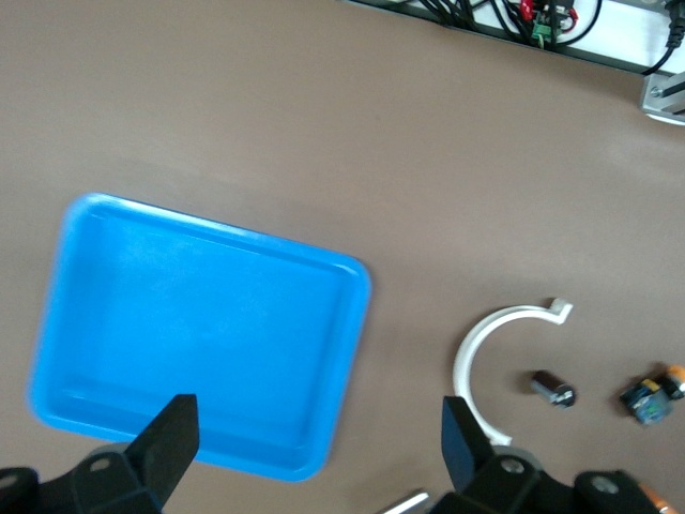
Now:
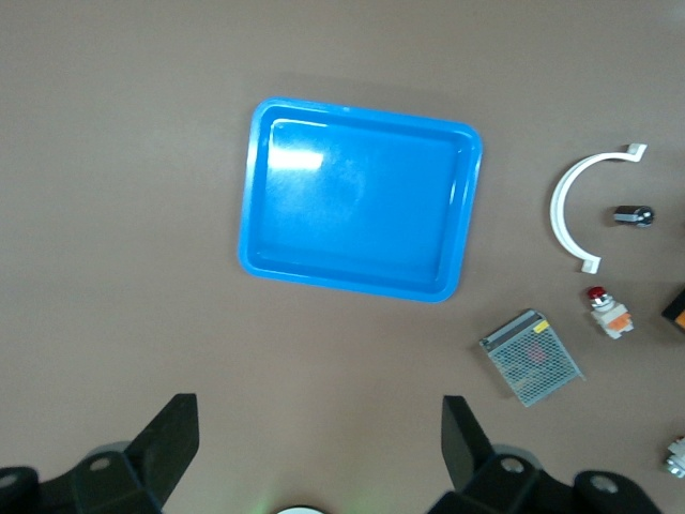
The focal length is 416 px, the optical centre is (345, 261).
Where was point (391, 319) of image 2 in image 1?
[239, 492]
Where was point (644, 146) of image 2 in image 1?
[570, 306]
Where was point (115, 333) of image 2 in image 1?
out of view
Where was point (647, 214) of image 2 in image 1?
[568, 394]
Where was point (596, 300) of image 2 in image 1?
hidden
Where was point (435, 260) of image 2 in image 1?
[302, 421]
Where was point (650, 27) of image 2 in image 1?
[581, 166]
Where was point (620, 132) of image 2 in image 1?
[543, 282]
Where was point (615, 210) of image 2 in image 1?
[533, 377]
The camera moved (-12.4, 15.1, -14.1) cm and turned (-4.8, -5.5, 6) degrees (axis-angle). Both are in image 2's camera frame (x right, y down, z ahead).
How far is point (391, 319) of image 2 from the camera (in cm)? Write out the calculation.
Same point in image 1: (239, 492)
Lens distortion: small
Corrected for the turn = (239, 492) rotated by (4.8, 5.5, -6) degrees = (305, 452)
Parallax in y = 452 - 319 = 133 px
Pixels from centre = 452 - 261 = 191 px
Depth = (focal length * move down - pixels from centre * move ahead) / parallax = (416 * 15.1 - 191 * (-14.1)) / 133 = (6281.6 - (-2693.1)) / 133 = 8974.7 / 133 = 67.5 cm
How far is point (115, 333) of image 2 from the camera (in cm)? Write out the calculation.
Same point in image 1: out of view, so can't triangulate
Estimated depth ~ 68.5 cm
